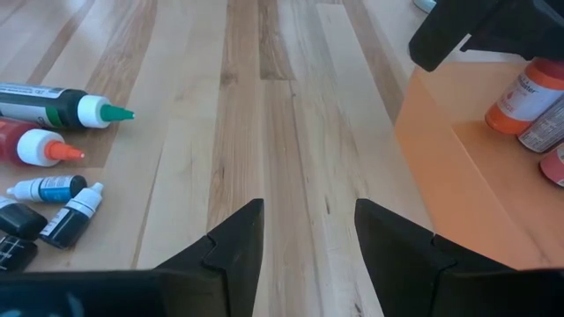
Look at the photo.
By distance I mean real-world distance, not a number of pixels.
**Distance between pixel x=20, y=67 and pixel x=385, y=72 please**
~16 inches

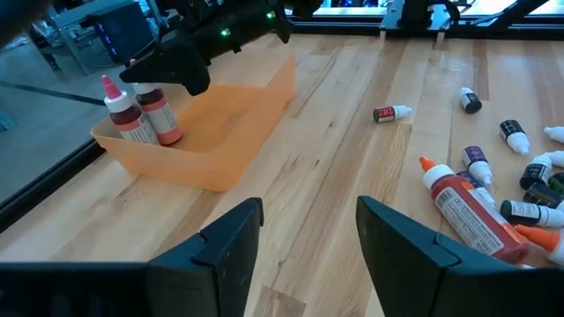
**Distance between pixel x=299, y=263 and pixel x=498, y=191 please**
~8 inches

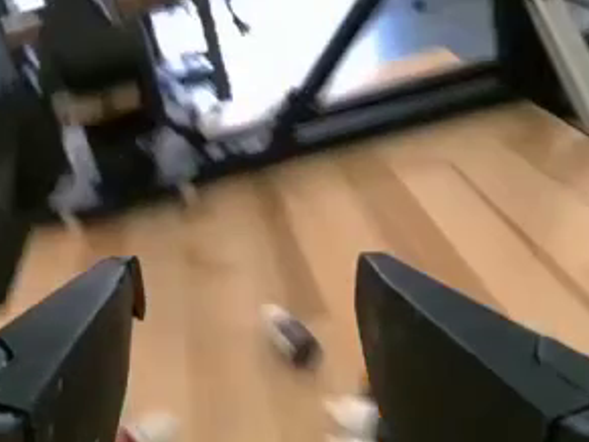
**Distance between pixel x=405, y=418 and pixel x=284, y=159 please**
~20 inches

